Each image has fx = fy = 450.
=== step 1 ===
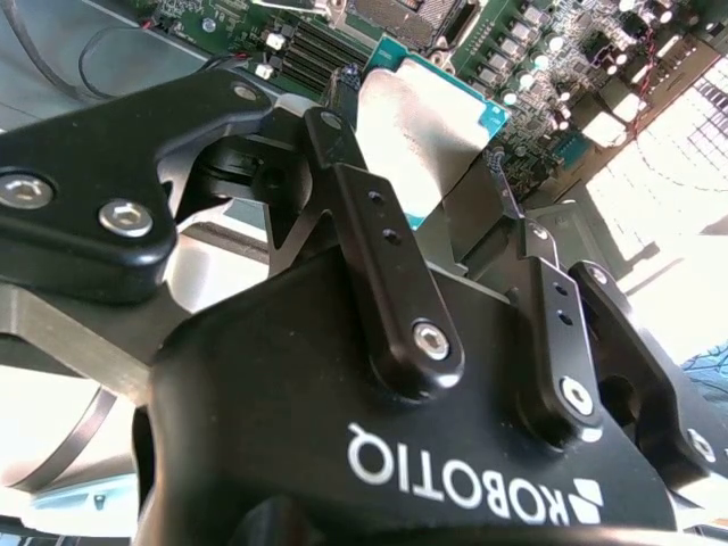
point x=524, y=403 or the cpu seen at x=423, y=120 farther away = cpu seen at x=423, y=120
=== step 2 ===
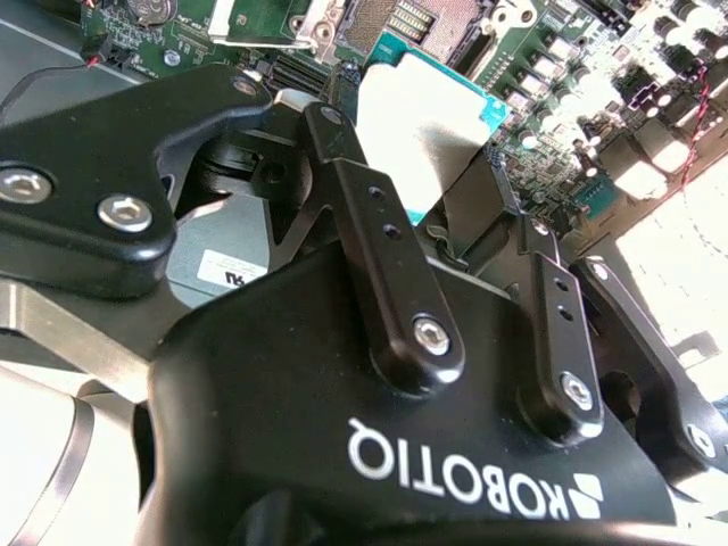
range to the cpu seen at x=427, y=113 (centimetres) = 16.2
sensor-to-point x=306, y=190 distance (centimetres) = 12.3
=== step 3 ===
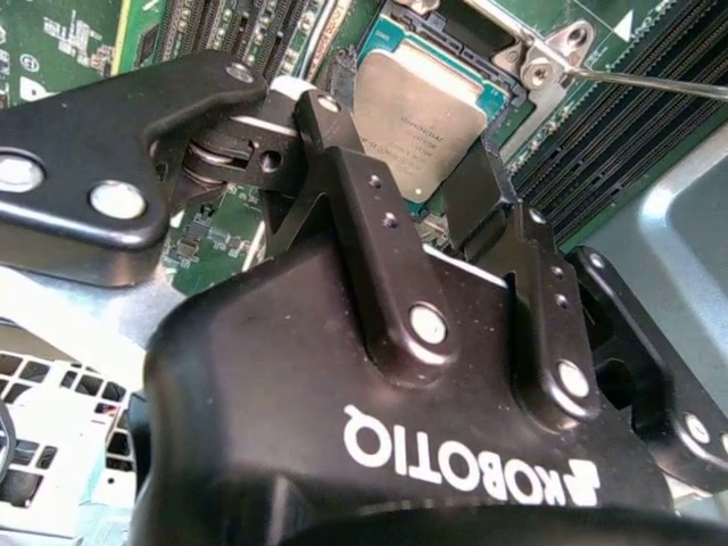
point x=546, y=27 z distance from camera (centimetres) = 13.8
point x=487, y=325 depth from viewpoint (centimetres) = 9.3
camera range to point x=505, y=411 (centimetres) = 8.1
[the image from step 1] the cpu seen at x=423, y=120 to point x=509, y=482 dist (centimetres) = 12.8
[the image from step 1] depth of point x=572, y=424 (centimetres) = 7.7
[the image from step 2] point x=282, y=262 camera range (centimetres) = 12.0
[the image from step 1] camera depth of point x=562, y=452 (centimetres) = 8.0
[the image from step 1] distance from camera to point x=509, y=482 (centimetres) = 7.1
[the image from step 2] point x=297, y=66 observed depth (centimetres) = 22.5
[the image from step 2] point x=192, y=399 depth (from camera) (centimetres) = 6.0
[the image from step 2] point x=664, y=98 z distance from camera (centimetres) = 23.4
